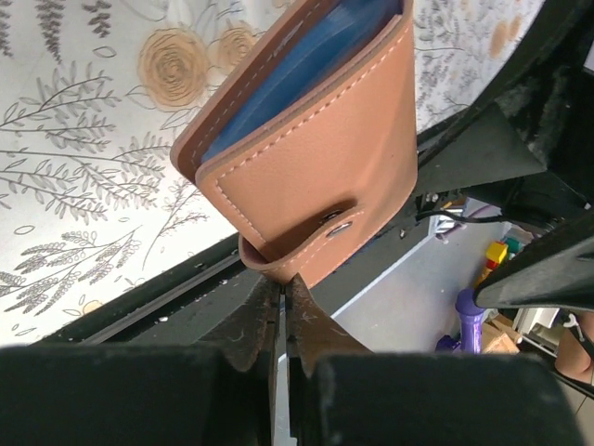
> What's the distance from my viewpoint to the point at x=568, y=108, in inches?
7.3 inches
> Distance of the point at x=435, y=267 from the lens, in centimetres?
58.5 centimetres
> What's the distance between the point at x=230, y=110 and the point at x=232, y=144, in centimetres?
0.9 centimetres
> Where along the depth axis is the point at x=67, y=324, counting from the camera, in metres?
0.214 metres
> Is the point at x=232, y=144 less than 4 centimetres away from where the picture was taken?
No
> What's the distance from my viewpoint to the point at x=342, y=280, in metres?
0.401 metres
